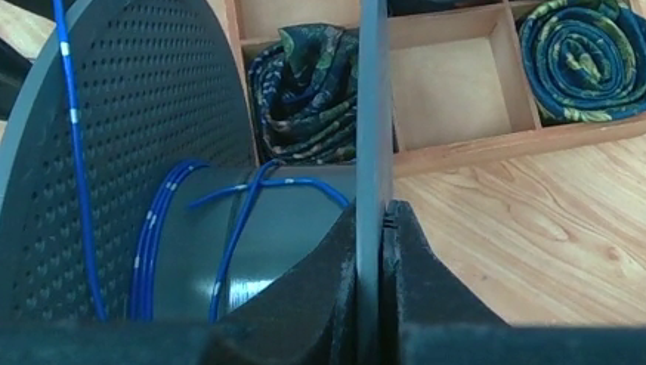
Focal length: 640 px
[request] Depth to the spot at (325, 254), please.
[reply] Looks like 4.3 inches.
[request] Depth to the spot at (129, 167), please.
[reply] Looks like 6.3 inches.
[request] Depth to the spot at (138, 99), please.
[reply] Looks like 6.5 inches.
